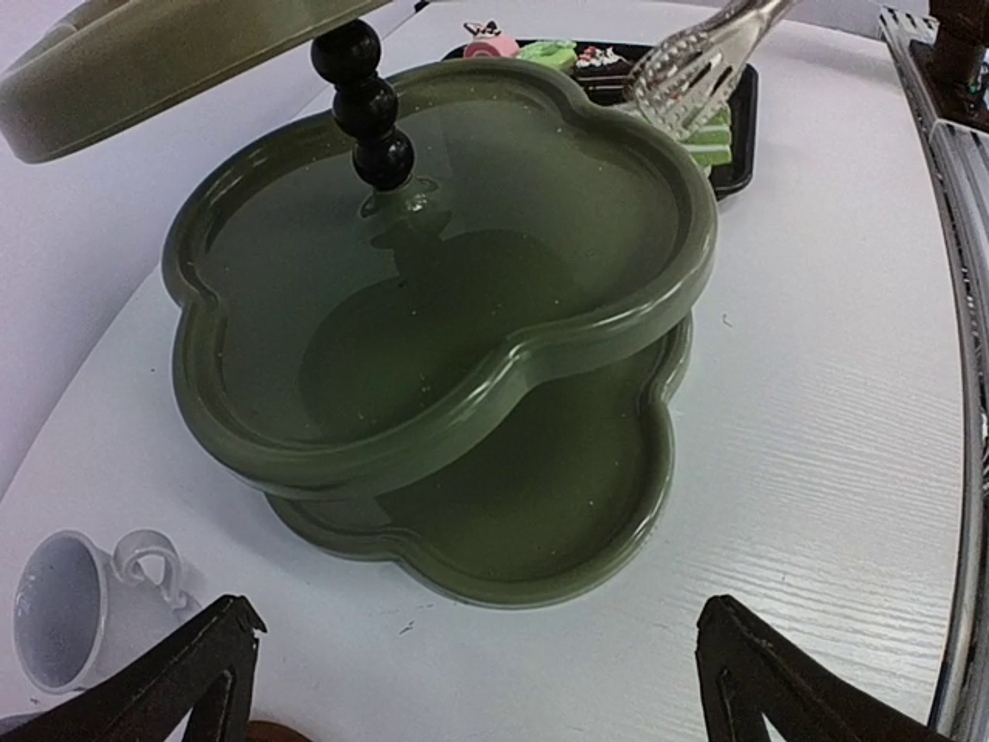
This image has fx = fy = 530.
Question: Which vertical edge of the picture, left or right, is furthest from the cup @ 62,611?
Answer: Right.

Question: Suppose a fan blew on the cup @ 62,611 from the side that faces the centre of the picture. Which way would it get pushed, right or left?
Answer: Left.

